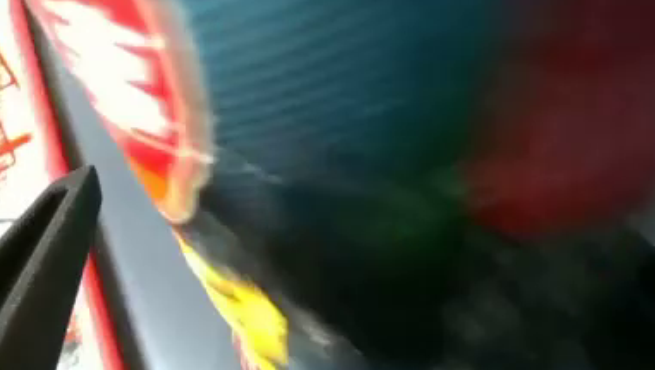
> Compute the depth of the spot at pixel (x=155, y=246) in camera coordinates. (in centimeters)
22.4cm from the camera.
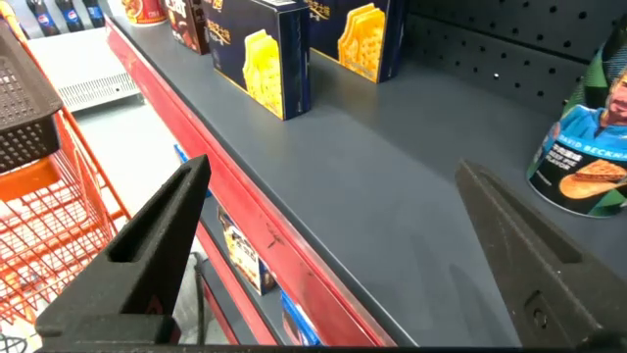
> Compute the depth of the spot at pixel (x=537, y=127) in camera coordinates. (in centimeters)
28.7cm from the camera.
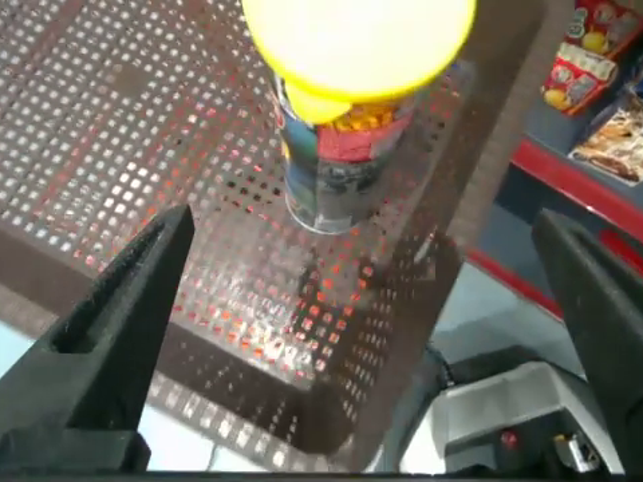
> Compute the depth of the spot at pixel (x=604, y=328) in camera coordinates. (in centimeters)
9.3cm from the camera.
